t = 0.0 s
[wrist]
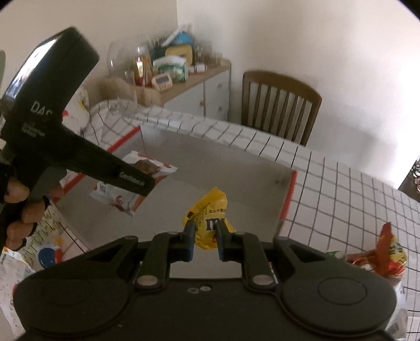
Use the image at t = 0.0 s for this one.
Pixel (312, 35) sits 625mm from the camera.
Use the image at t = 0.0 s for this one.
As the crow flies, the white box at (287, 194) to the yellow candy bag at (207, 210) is 119mm.
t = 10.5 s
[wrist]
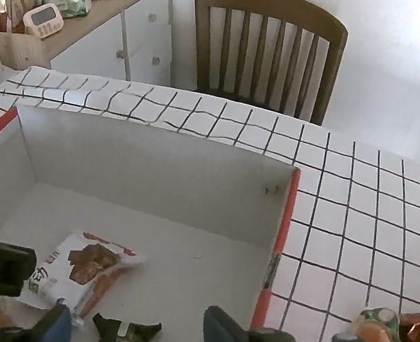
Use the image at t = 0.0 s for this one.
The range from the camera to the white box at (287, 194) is 209mm.
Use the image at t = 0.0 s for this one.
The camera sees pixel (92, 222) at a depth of 284mm.
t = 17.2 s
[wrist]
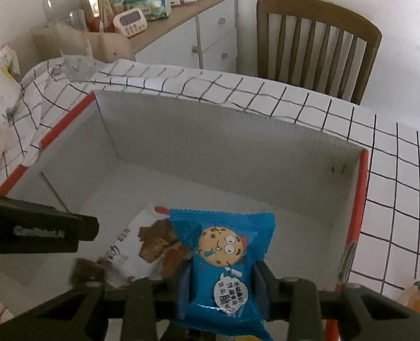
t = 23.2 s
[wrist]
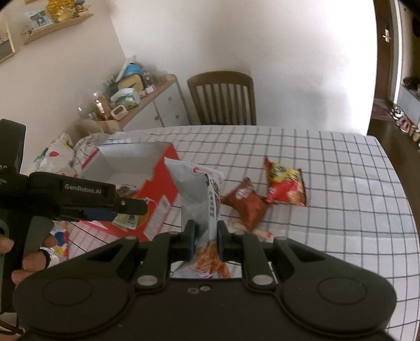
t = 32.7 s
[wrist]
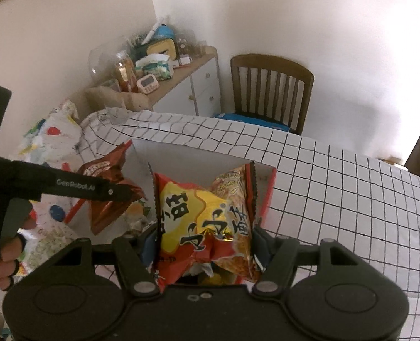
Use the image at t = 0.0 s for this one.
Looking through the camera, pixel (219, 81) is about 883mm away.
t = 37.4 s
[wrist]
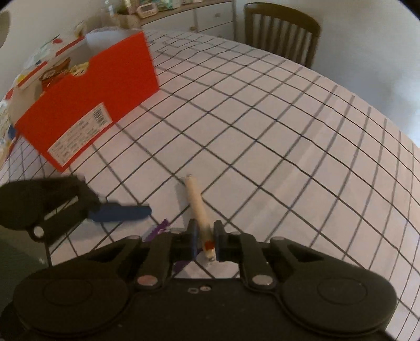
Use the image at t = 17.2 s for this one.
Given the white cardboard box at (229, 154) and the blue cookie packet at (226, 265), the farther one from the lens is the white cardboard box.
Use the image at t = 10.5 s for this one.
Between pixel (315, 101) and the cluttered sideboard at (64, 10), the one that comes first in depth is the cluttered sideboard at (64, 10).
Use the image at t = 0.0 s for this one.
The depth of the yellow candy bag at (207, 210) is 135mm.
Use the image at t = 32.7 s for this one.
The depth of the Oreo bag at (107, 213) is 219mm.
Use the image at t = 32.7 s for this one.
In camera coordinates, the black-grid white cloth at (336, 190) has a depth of 359mm.
